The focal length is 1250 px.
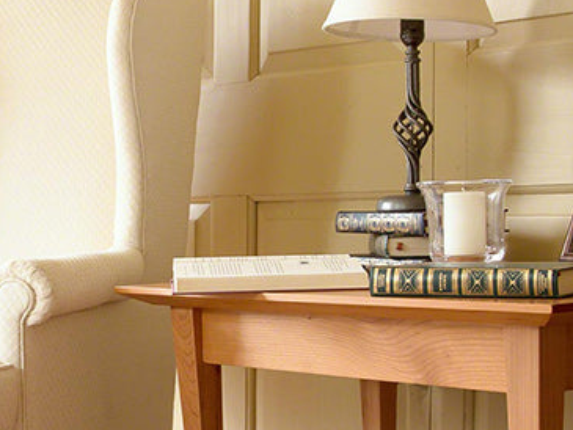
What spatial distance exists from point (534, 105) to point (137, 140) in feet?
1.87

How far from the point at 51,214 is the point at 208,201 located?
35 cm

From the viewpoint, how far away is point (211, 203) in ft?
7.31

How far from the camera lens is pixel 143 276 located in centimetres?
176

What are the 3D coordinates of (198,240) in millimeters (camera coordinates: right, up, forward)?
(-159, -47, 2256)

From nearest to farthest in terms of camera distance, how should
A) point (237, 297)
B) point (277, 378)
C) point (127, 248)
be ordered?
point (237, 297), point (127, 248), point (277, 378)

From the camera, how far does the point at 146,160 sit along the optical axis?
5.89 feet

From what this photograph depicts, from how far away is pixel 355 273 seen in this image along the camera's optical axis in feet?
4.67

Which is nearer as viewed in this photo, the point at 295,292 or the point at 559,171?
the point at 295,292

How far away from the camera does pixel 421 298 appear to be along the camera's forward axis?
4.07ft

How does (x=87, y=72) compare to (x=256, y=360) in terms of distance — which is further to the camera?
(x=87, y=72)

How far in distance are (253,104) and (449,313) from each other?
103cm

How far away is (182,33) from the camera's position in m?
1.91

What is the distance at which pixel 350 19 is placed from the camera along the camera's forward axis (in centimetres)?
167

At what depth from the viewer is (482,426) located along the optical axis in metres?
1.88

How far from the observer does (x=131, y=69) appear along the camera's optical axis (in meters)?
1.79

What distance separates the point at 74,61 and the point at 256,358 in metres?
0.81

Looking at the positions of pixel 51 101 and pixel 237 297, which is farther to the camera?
pixel 51 101

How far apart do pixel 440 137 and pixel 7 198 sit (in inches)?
27.9

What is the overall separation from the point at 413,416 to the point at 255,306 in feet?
2.18

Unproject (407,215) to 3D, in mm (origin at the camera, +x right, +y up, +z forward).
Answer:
(155, -1, 1642)

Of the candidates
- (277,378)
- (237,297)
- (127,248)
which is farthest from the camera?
(277,378)

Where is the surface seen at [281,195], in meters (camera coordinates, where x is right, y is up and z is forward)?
(-0.01, 0.03, 2.11)
